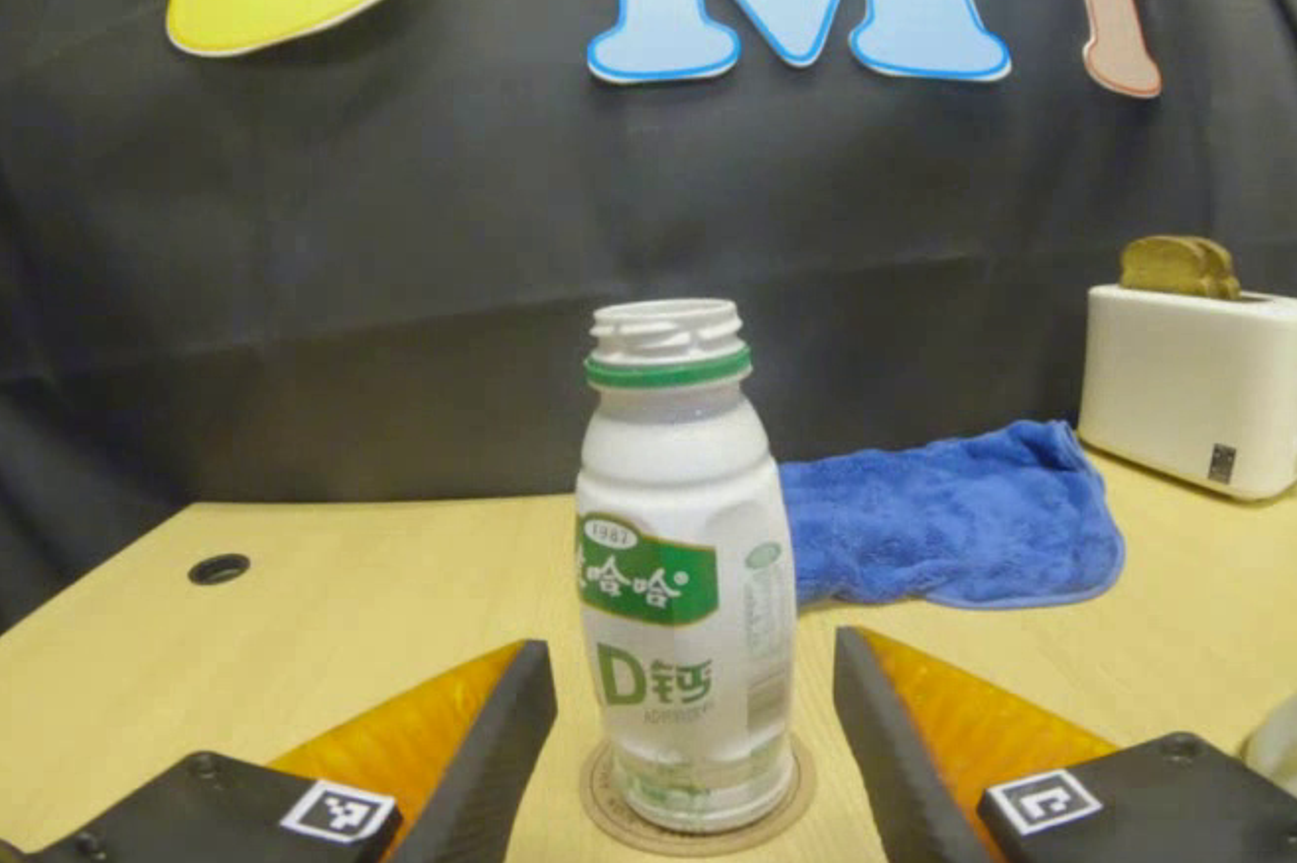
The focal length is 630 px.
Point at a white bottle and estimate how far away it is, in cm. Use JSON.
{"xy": [684, 578], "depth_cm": 13.8}
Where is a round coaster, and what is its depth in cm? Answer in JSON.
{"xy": [696, 844], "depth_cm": 16.8}
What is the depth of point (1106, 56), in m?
0.47
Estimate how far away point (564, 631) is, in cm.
33.5
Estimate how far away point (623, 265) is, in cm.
46.5
